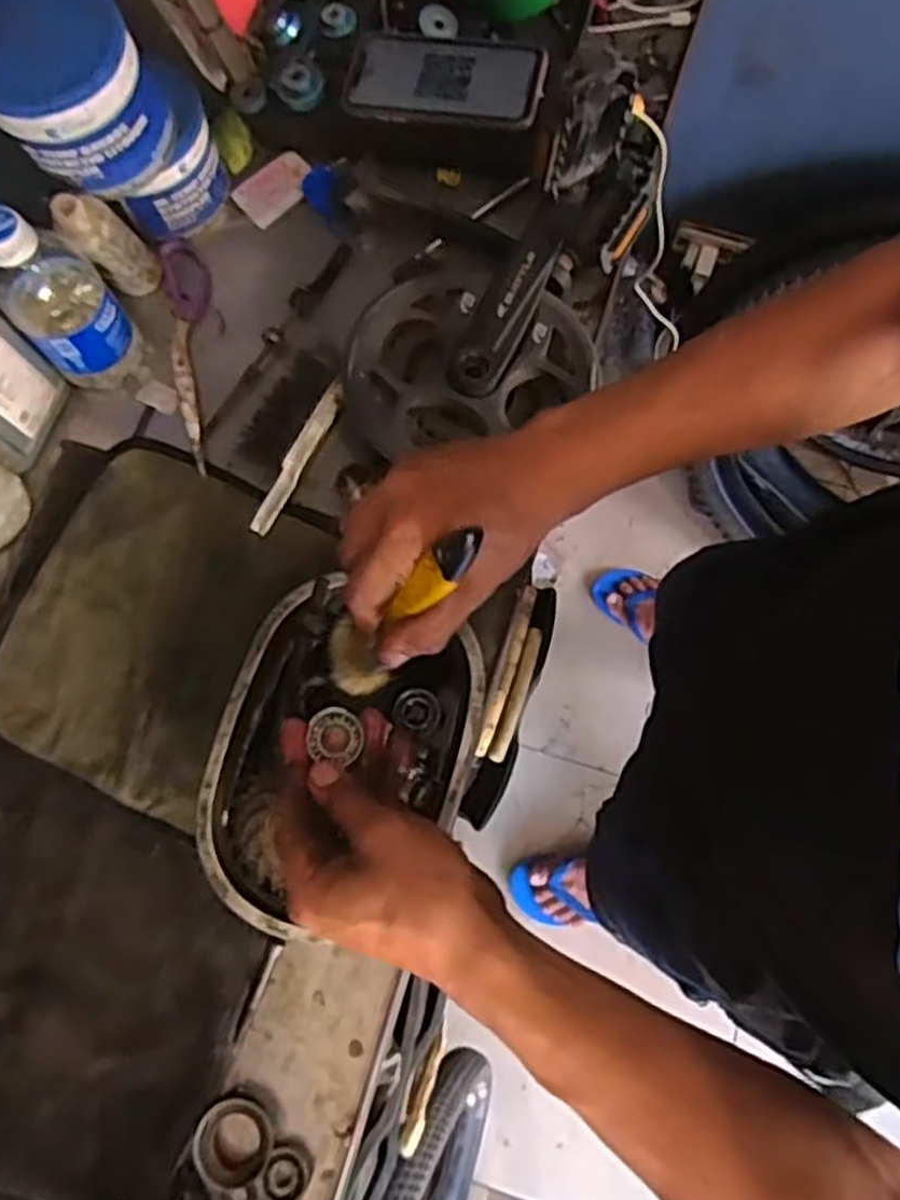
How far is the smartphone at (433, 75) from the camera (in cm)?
64.2
